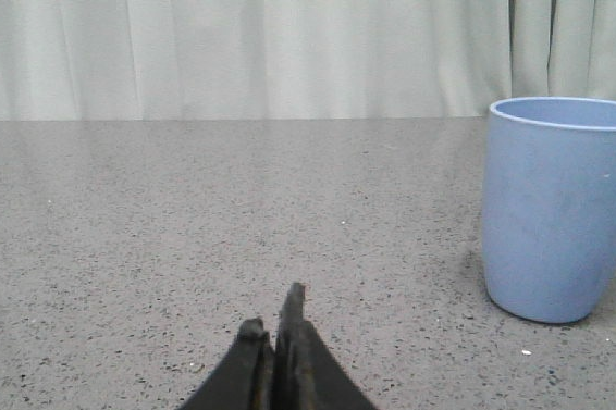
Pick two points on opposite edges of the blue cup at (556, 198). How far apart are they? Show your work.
True size ≈ 12.1 cm
Edge pixels: (556, 97), (556, 322)
Apparent size = 322 − 97 = 225 px
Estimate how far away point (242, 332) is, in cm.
11.1
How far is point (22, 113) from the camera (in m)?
0.769
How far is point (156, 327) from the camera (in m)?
0.281
